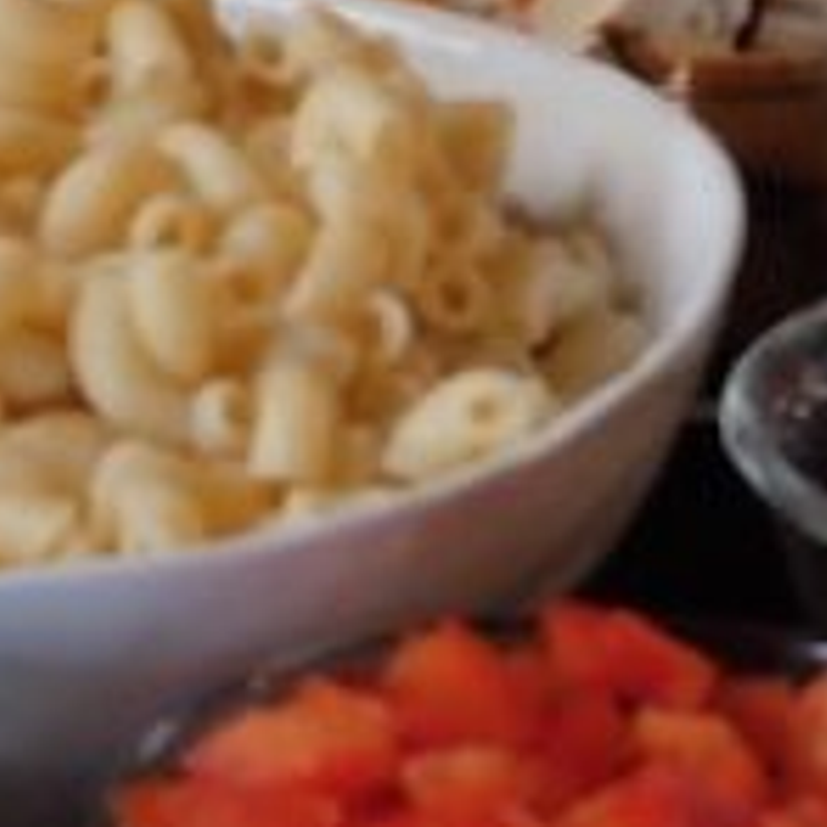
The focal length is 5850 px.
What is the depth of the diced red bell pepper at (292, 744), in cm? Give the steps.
Opposite edges: (195, 742), (399, 761)
Real span ≈ 2.8 cm
Span in pixels = √((399 − 195)² + (761 − 742)²) = 205 px
Depth = focal length × real span ÷ span in pixels = 5850 × 2.8 ÷ 205 = 79.9 cm
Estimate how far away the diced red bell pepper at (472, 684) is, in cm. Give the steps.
Opposite edges: (380, 686), (544, 687)
Real span ≈ 2.3 cm
Span in pixels = √((544 − 380)² + (687 − 686)²) = 164 px
Depth = focal length × real span ÷ span in pixels = 5850 × 2.3 ÷ 164 = 82.0 cm
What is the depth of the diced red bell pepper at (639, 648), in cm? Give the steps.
Opposite edges: (540, 628), (715, 685)
Real span ≈ 2.6 cm
Span in pixels = √((715 − 540)² + (685 − 628)²) = 184 px
Depth = focal length × real span ÷ span in pixels = 5850 × 2.6 ÷ 184 = 82.7 cm
